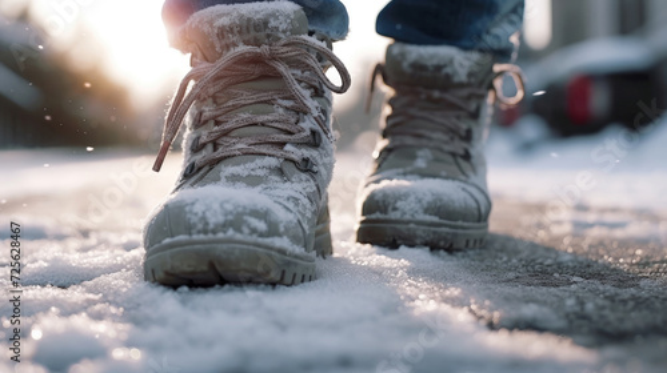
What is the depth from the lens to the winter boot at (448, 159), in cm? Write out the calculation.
Edge pixels: (439, 46), (439, 248)
Actual size across the line of sight ~ 16.3 cm
Size in the image = 248 - 46 = 202 px
Focal length ~ 1330 px
Depth = focal length * actual size / size in the image = 1330 * 16.3 / 202 = 107.3 cm
